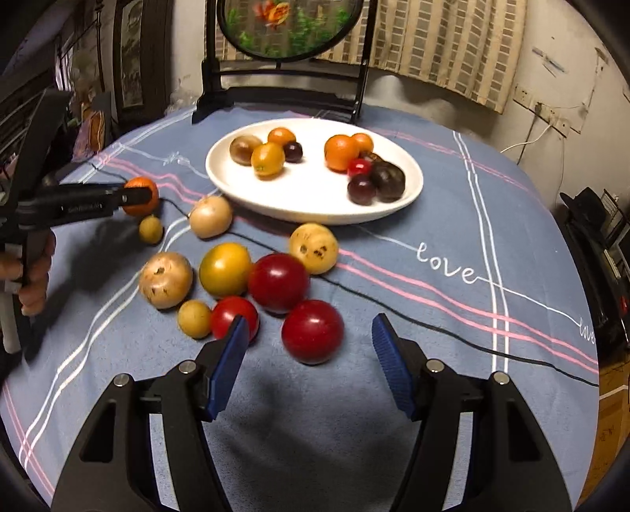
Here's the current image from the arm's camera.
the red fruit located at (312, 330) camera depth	13 centimeters.
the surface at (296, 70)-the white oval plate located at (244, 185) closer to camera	The white oval plate located at (244, 185).
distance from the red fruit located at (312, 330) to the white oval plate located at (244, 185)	19 centimeters.
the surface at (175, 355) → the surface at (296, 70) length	50 centimeters.
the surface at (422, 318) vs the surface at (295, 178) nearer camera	The surface at (422, 318).
